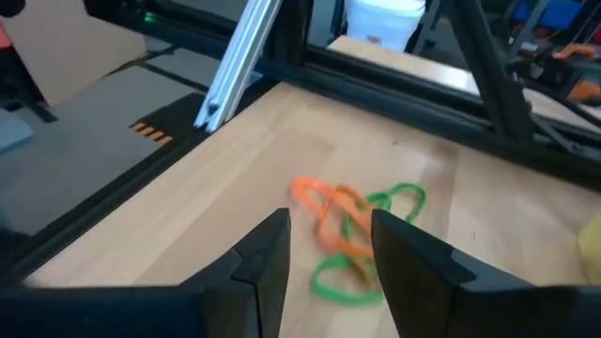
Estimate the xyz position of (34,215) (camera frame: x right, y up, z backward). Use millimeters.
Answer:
(-1002, -168, -1128)

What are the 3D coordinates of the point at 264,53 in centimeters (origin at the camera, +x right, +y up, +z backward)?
(-3.9, 12.2, -31.5)

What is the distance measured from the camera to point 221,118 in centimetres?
25.5

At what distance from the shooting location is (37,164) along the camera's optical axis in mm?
1323

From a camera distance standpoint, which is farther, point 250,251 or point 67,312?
point 250,251

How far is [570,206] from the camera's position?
23.8cm

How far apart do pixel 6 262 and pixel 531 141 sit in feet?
1.176

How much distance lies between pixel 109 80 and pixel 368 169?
2.188 m

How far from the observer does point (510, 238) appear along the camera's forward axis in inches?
8.03

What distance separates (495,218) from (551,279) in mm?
48

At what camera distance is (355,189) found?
219 millimetres

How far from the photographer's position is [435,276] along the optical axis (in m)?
0.065

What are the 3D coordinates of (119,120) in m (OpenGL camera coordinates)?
(-0.980, 0.269, -1.625)

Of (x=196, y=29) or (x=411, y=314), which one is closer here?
(x=411, y=314)

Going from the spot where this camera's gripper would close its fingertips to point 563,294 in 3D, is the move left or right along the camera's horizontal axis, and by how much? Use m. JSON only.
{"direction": "right", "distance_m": 0.022}

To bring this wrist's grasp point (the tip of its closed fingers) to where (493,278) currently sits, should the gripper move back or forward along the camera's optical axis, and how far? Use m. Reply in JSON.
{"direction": "back", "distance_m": 0.047}

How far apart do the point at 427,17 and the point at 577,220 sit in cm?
226.2

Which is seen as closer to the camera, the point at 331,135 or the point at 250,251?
the point at 250,251

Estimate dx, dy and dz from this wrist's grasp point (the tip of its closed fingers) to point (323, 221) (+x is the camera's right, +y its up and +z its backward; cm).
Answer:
(0.3, -1.3, -8.2)

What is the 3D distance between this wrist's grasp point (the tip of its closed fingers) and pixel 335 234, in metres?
0.081

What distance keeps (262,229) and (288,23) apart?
25.3 centimetres

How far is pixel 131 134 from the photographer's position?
1.553 metres

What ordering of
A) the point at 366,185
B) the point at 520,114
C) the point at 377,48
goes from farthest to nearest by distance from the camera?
1. the point at 377,48
2. the point at 520,114
3. the point at 366,185

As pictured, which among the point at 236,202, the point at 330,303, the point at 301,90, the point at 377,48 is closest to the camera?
the point at 330,303

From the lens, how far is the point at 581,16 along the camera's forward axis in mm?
2321

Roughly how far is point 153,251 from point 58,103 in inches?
79.30

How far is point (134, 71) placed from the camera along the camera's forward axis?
6.673ft
